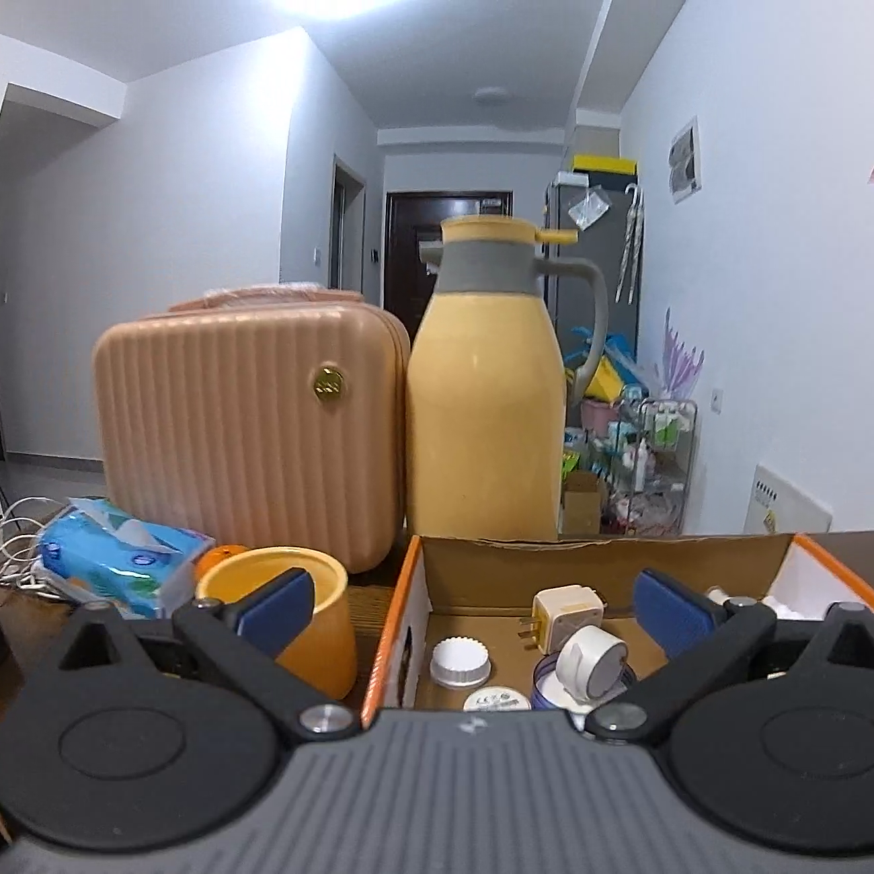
1. To get the round white charger to the horizontal middle of the wrist-camera image, which way does it need to be moved sideways?
Left.
2. Is the open orange-edged cardboard box @ (x=602, y=559) to the left or right of the white ribbed cap @ (x=461, y=663) in the image?
Right.
3. Does the white ribbed cap @ (x=461, y=663) span less than 2 centimetres in width?
No.
